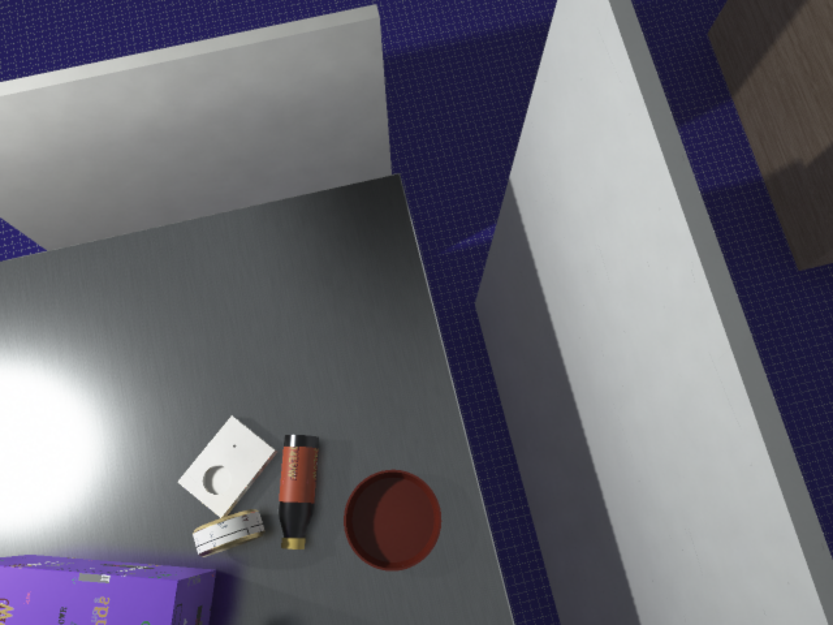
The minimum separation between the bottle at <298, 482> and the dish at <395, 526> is 0.041 m.
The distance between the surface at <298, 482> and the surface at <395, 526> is 0.141 m.
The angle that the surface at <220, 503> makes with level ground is 1 degree.
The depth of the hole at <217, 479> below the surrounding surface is 0.010 m.
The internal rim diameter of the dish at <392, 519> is 0.120 m.
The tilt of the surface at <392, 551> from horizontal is 0 degrees.
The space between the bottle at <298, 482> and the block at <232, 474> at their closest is 0.012 m.
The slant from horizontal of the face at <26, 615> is 0 degrees.
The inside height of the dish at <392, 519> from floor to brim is 0.026 m.
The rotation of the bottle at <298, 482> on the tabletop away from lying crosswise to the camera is 87 degrees.
